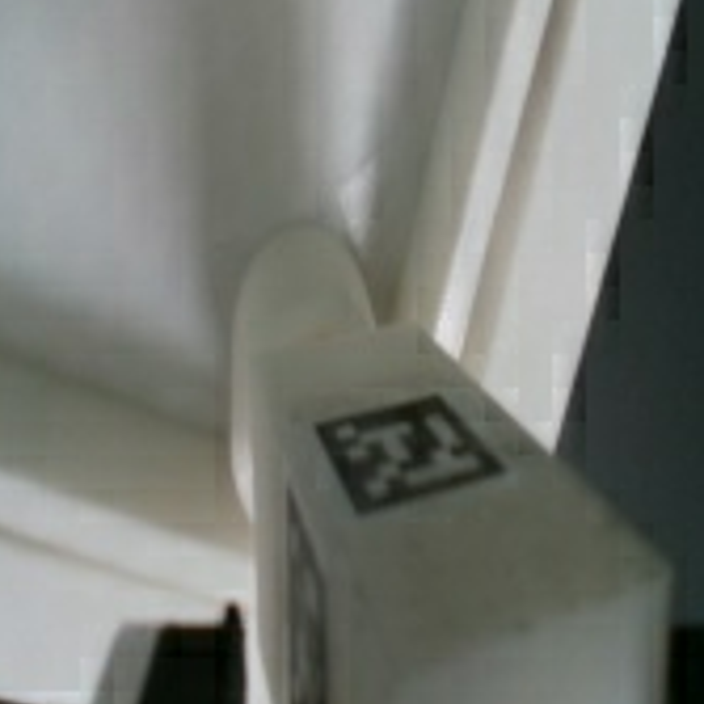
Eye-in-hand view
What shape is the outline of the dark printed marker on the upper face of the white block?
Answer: It is a four-sided, square-like shape seen at an angle.
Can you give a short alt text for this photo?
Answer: Blurry close-up of a white part with printed markers
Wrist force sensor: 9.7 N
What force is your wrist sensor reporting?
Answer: 9.7 N
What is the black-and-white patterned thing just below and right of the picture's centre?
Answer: A square fiducial marker
Which has the larger distance to the camera, the point at [651, 246] or the spot at [297, 284]?
Answer: The point at [651, 246]
